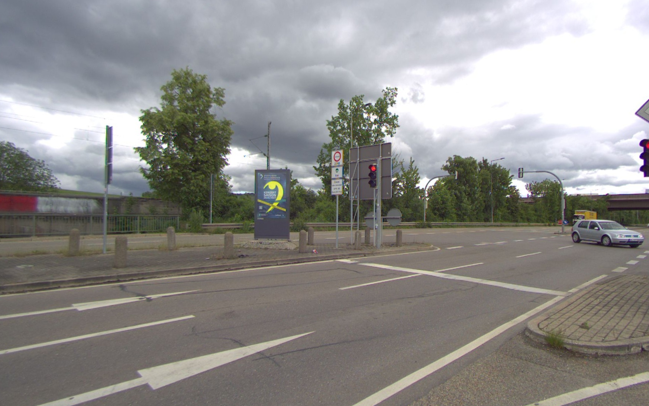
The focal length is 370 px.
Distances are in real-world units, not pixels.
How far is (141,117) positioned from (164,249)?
14286 millimetres

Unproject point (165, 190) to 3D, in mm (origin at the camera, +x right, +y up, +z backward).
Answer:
(-10540, 789, -24811)

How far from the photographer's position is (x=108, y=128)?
1139 centimetres

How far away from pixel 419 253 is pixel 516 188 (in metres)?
66.8

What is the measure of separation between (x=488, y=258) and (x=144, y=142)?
830 inches

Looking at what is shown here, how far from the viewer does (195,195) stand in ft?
79.1

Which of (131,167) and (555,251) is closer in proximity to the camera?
(555,251)

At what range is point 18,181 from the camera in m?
40.6

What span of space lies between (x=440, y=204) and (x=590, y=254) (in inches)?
1455

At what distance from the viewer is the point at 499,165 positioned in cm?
6347

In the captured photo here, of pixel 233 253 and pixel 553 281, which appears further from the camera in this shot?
pixel 233 253

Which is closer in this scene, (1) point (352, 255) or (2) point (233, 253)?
(2) point (233, 253)

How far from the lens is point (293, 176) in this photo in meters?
32.0

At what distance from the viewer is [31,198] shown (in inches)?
932

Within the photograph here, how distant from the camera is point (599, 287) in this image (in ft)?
21.7

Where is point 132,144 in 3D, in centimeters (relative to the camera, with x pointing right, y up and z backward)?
(-1205, 354, -2361)

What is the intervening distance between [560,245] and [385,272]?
1333 cm

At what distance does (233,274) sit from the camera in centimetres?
846

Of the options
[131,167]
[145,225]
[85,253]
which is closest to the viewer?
[85,253]

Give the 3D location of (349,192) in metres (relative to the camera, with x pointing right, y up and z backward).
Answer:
(1.13, 0.44, -16.55)

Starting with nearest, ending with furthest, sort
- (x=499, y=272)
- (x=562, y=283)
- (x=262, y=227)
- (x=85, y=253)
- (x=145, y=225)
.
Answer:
(x=562, y=283)
(x=499, y=272)
(x=85, y=253)
(x=262, y=227)
(x=145, y=225)

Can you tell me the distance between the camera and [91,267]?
27.4ft

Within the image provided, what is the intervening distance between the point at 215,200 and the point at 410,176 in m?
27.1
